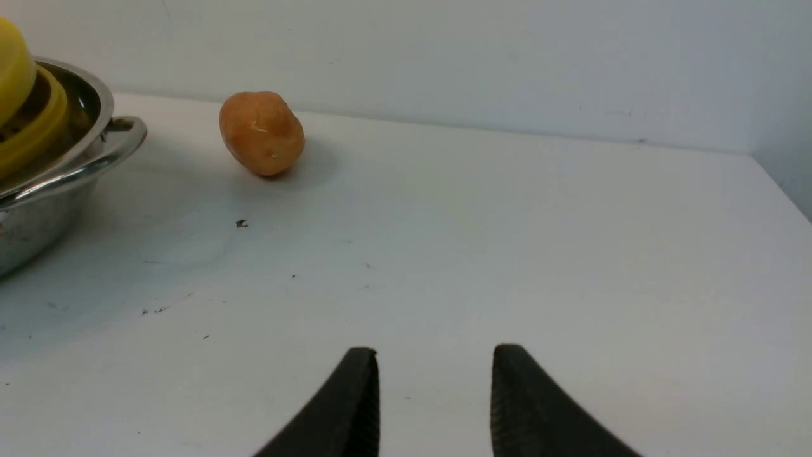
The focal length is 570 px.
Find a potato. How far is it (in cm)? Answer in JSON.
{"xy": [262, 132], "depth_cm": 43.4}
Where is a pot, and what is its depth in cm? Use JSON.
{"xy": [75, 172], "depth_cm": 31.5}
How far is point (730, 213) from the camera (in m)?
0.47
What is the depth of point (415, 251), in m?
0.40
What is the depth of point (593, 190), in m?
0.49
